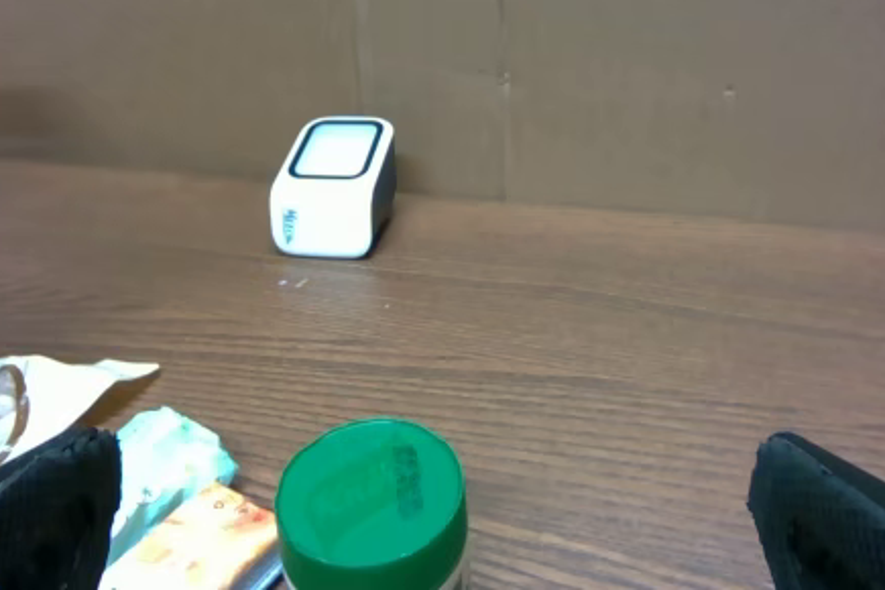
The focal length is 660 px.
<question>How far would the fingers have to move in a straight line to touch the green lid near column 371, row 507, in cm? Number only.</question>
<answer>14.2</answer>
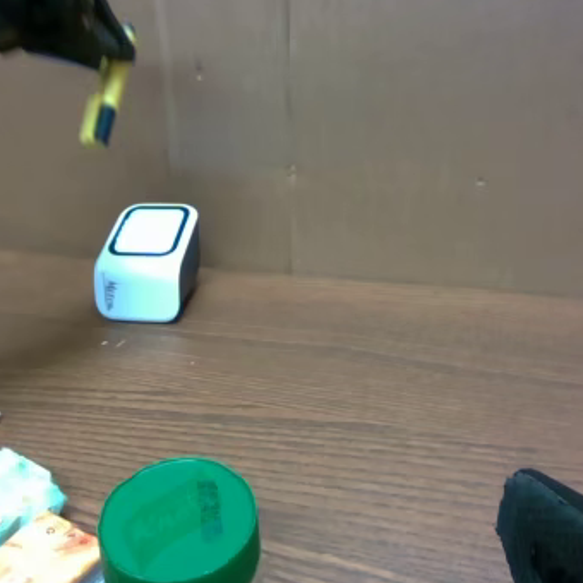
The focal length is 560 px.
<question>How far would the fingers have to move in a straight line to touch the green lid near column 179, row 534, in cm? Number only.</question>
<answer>14.1</answer>
